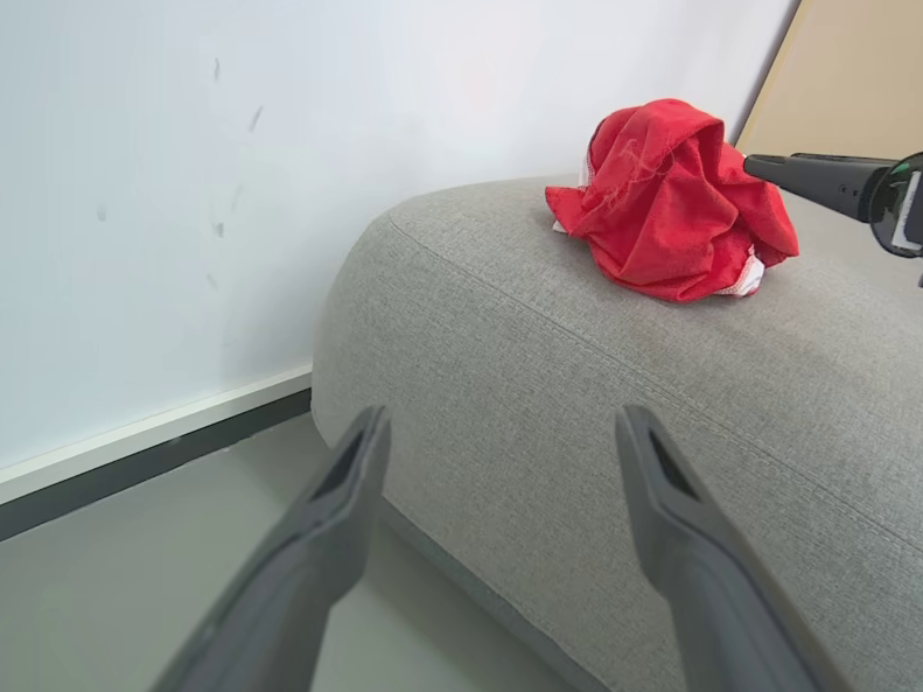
Input: what's the real distance the light grey seat at pixel x=822, y=384 to the red garment at pixel x=671, y=215
Round it. Tell me briefly.
Output: I get 15 cm.
Input: I'd like to know the width of the red garment. Round it. Tell me briefly.
Output: I'd estimate 12 cm.
